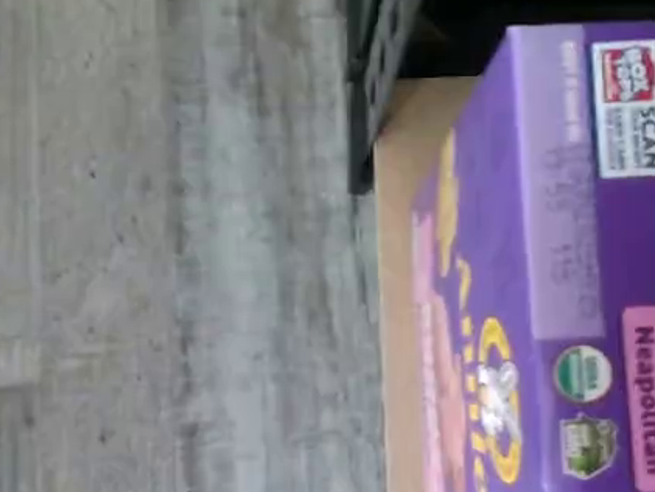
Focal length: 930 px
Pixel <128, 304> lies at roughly 42.9 centimetres from the camera.
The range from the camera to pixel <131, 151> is 44.0 centimetres.
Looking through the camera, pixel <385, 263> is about 36.7 centimetres away.
